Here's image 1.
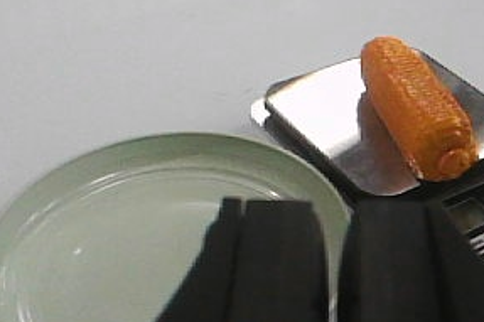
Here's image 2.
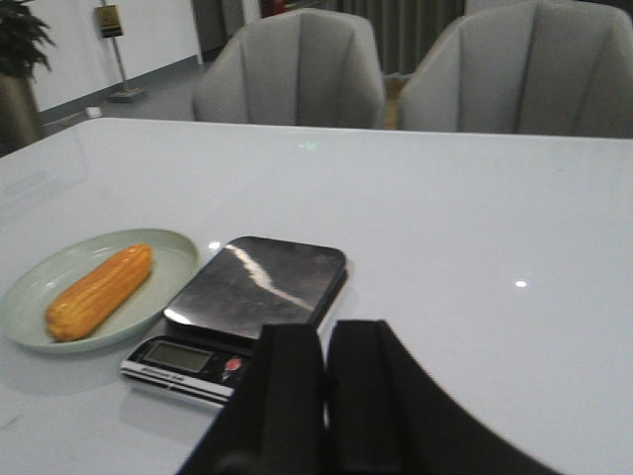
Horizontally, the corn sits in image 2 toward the left.
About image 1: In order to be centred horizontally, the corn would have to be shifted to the left.
